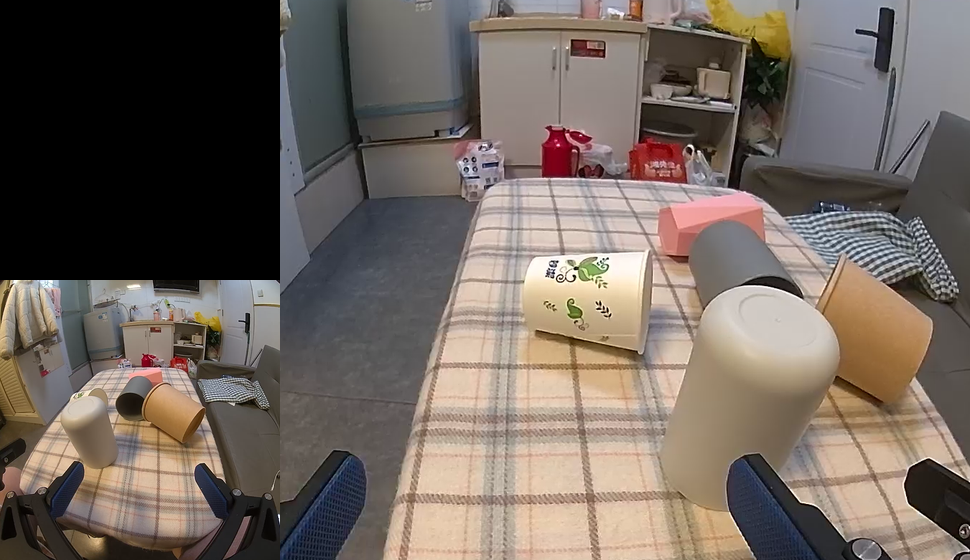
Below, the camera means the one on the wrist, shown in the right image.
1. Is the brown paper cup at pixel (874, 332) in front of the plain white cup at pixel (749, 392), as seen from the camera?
Nope
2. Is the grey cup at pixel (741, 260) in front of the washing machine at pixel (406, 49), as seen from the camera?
Yep
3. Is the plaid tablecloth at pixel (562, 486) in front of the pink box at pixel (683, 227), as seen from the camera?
Yep
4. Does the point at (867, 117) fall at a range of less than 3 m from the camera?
Yep
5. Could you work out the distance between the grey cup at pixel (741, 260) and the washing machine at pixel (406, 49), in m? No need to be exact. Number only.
1.83
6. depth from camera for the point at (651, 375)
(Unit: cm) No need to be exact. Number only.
30
